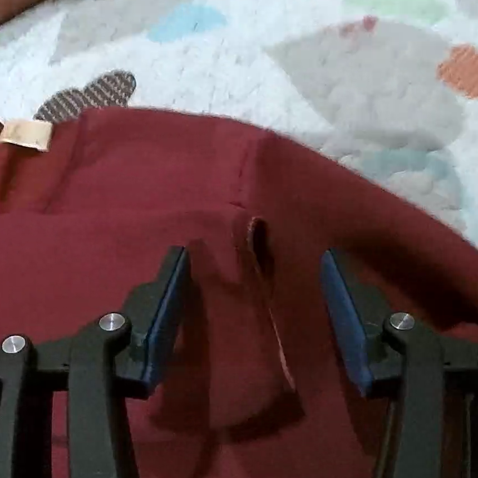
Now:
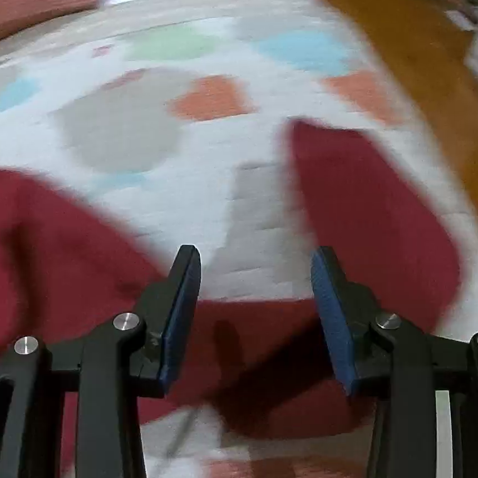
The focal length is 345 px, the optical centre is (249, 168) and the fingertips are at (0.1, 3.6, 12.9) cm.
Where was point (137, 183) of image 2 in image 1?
[431, 165]
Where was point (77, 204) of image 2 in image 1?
[372, 183]
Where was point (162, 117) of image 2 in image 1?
[428, 84]
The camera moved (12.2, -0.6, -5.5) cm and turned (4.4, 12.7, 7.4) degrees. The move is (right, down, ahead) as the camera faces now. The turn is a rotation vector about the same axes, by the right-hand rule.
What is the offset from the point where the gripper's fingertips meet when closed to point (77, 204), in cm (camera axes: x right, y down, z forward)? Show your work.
Same point in image 1: (372, 183)
Lens distortion: too large to triangulate
Depth by eye: about 18.5 cm
Right of the camera: about -10.2 cm
Down from the camera: about 2.1 cm
Offset = (right, down, depth) - fingertips = (-10.2, 2.1, 18.5) - (0.1, 3.6, 12.9) = (-10.3, -1.5, 5.6) cm
If I closed now, would that point be between the fingertips? no
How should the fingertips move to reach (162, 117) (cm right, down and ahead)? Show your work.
Same point in image 1: (428, 84)
Lens distortion: too large to triangulate
Depth by eye: about 25.3 cm
Right of the camera: about -6.6 cm
Down from the camera: about -3.9 cm
Offset = (right, down, depth) - fingertips = (-6.6, -3.9, 25.3) - (0.1, 3.6, 12.9) = (-6.7, -7.5, 12.4) cm
If I closed now, would that point be between the fingertips? no
